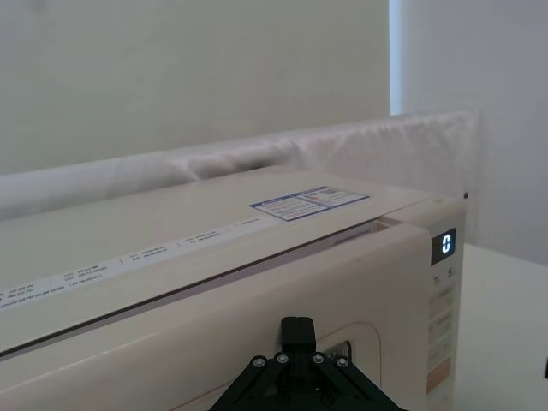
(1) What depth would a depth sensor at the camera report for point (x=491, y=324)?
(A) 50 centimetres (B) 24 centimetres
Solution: A
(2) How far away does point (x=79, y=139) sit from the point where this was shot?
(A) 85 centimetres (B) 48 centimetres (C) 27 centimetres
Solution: B
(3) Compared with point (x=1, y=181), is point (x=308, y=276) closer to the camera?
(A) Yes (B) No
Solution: A
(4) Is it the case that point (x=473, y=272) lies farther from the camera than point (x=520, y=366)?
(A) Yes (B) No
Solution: A
